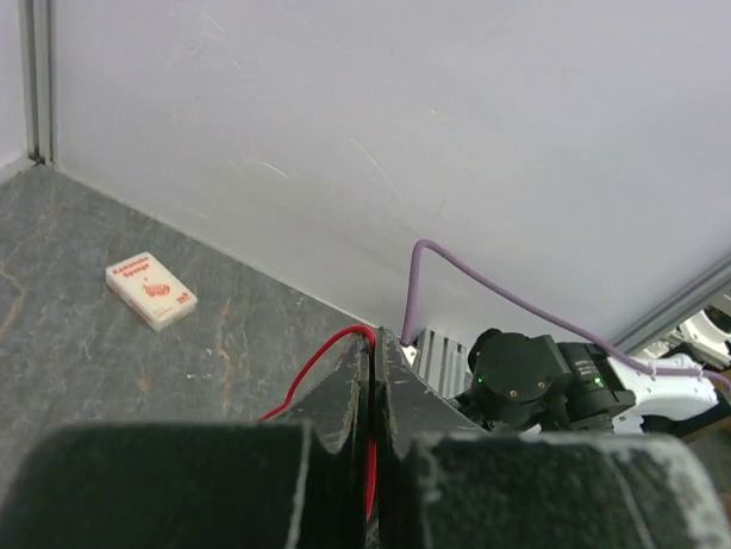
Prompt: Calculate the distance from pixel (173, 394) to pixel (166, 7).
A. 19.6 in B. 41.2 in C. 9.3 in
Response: A. 19.6 in

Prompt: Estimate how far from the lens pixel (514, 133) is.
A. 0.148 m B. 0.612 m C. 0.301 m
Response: B. 0.612 m

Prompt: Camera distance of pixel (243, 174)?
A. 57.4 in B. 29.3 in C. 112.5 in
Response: B. 29.3 in

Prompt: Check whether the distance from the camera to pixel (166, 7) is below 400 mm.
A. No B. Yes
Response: A. No

